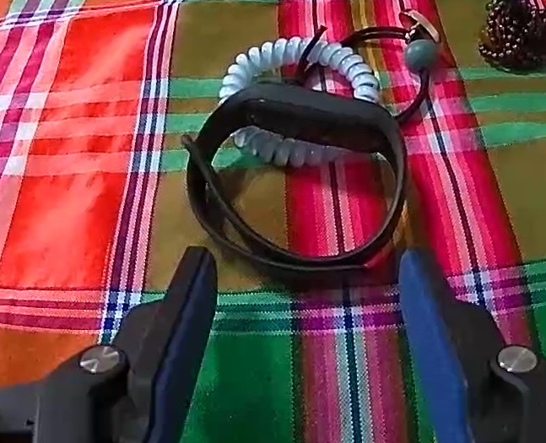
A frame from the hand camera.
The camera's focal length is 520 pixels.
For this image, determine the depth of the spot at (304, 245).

5.9in

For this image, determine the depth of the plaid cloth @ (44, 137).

7.0in

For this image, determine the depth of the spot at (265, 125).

6.2in

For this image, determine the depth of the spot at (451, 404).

3.0in

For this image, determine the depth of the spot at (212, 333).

5.3in

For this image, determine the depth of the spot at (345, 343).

5.2in

